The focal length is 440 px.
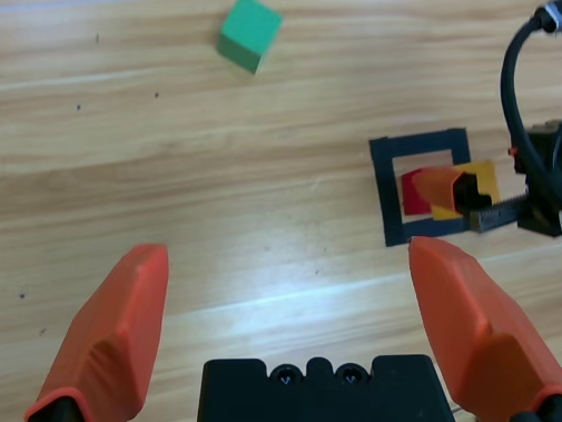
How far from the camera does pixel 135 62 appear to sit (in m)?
0.388

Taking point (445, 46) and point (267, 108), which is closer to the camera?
point (267, 108)

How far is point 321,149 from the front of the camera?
41.4 centimetres

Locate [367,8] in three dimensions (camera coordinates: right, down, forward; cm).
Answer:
(8.3, -19.5, 43.4)

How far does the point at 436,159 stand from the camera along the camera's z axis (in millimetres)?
436

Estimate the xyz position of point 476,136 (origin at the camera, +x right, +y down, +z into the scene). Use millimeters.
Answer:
(194, -74, 446)

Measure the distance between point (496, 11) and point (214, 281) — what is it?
39.1 cm

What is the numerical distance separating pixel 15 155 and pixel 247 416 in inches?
14.80

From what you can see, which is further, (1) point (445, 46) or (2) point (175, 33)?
(1) point (445, 46)

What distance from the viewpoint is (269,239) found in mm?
398

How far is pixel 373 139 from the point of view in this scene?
425mm

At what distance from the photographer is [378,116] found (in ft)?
1.404

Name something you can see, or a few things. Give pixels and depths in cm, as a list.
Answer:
- worktop (275, 297): 39.5 cm

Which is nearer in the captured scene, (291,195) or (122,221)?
(122,221)

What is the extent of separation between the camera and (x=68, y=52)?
0.378 meters

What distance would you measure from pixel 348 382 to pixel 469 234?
0.398m

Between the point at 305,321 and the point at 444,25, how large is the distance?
1.056 ft

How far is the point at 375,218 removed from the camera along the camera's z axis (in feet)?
1.375
